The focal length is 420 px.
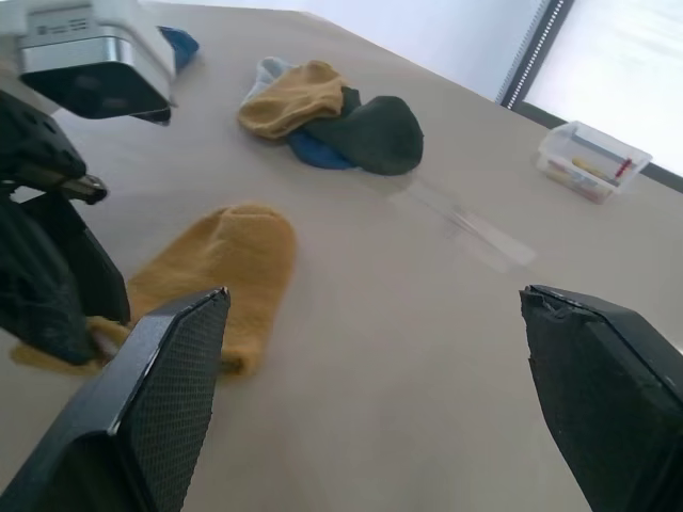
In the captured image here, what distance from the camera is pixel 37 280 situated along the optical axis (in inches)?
5.39

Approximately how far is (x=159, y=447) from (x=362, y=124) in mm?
349

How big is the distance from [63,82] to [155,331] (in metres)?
0.132

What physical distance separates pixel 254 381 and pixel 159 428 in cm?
13.7

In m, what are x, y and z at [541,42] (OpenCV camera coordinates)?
(0.380, -0.396, 0.771)

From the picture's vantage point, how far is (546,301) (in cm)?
9.1

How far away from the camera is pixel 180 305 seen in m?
0.082

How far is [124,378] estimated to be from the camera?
62mm

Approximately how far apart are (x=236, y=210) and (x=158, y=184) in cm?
8.7

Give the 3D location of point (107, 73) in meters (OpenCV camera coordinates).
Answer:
(-0.084, -0.067, 0.153)

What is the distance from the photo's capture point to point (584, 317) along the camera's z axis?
7.6 cm

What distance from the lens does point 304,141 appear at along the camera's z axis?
38.1 centimetres

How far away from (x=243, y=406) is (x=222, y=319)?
0.338 feet

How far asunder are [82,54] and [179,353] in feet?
0.429

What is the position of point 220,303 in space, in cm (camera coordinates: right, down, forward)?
(-2.7, 1.1, 9.7)

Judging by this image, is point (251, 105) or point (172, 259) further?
point (251, 105)

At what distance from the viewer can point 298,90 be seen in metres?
0.411

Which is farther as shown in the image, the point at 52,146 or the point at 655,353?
the point at 52,146

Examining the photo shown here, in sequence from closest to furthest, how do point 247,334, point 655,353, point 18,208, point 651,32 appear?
1. point 655,353
2. point 18,208
3. point 247,334
4. point 651,32

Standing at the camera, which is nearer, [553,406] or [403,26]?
[553,406]

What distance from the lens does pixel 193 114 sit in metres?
0.391

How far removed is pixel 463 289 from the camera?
0.941 feet

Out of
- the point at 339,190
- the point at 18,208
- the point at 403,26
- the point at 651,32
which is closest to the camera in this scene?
the point at 18,208
